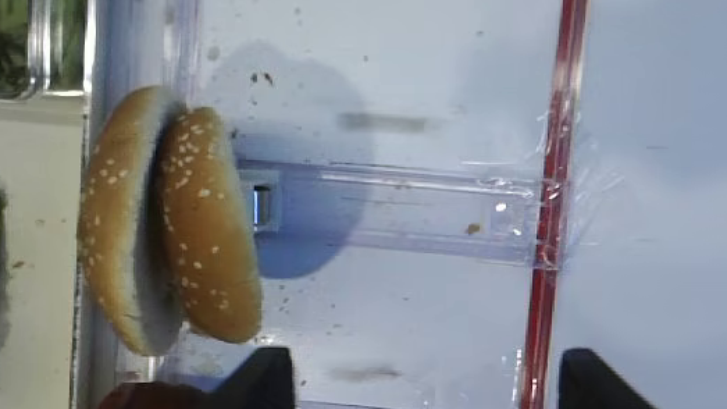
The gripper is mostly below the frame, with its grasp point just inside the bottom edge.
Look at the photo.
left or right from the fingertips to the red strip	right
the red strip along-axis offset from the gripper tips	19 centimeters
